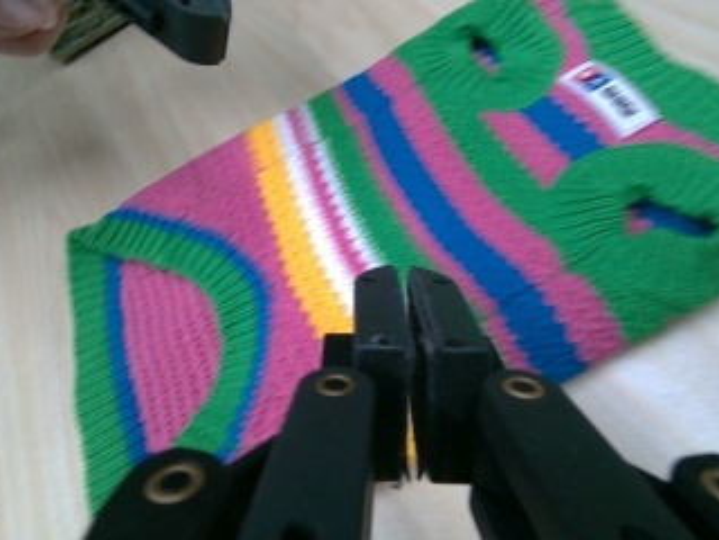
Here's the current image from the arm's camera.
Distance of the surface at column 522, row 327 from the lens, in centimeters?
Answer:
15 centimeters
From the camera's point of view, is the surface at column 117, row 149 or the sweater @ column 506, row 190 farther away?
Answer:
the surface at column 117, row 149
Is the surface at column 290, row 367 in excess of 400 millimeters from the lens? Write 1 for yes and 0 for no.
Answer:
0
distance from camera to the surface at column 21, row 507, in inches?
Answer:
7 inches
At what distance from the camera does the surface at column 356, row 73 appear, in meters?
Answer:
0.24 meters
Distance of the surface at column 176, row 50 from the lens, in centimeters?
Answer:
16 centimeters
